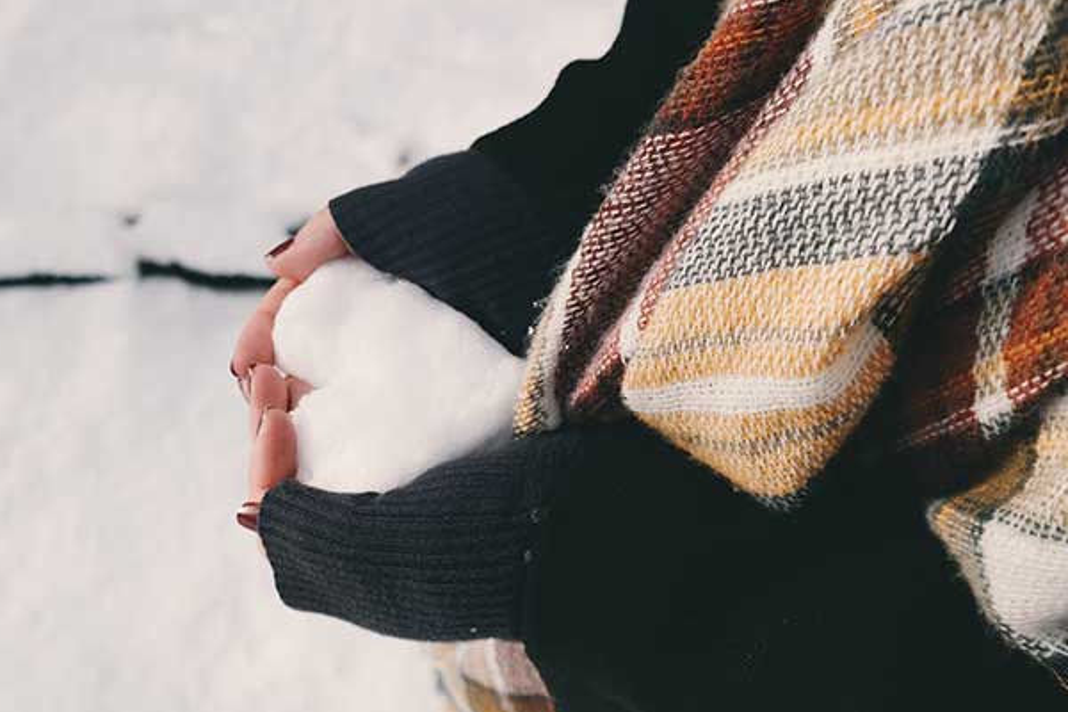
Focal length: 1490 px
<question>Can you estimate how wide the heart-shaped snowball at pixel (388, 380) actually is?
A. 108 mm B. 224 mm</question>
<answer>A</answer>
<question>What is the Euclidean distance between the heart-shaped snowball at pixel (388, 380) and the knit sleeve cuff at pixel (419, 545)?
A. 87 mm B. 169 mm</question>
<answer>A</answer>
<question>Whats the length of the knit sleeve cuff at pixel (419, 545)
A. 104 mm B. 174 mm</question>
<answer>A</answer>
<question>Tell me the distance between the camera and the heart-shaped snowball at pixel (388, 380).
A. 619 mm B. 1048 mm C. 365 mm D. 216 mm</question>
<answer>A</answer>
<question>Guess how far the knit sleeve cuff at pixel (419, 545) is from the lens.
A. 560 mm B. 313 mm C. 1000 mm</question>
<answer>A</answer>
